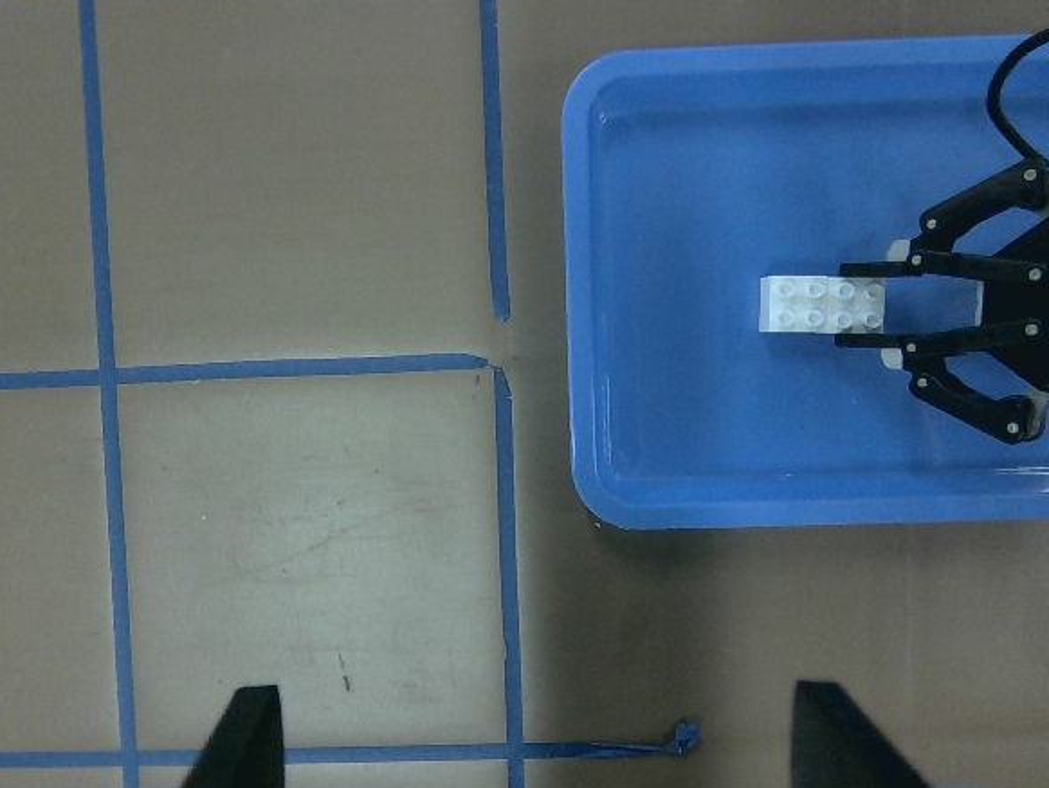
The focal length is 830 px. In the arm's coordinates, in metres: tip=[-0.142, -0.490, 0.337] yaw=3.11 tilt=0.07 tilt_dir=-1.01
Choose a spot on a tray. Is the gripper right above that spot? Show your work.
Tray: pixel (727, 164)
Spot straight below the gripper: (522, 462)
Offset right in the image: about 0.122 m
Offset up in the image: about 0.175 m
Image right, in the arm's axes = (cos(yaw), sin(yaw)) = (cos(3.11), sin(3.11)) = (-1.000, 0.032)
Image up, in the arm's axes = (-sin(yaw), cos(yaw)) = (-0.032, -1.000)
Move = offset right * image right + offset up * image up = 0.122 * (-1.000, 0.032) + 0.175 * (-0.032, -1.000) = (-0.128, -0.171) m
Goal = tip + move = (-0.142, -0.490) + (-0.128, -0.171) = (-0.270, -0.661) m
Length of the move = sqrt((-0.128)^2 + (-0.171)^2) = 0.214 m
Lined up (within 0.02 m)? 0.214 >= 0.02, so no
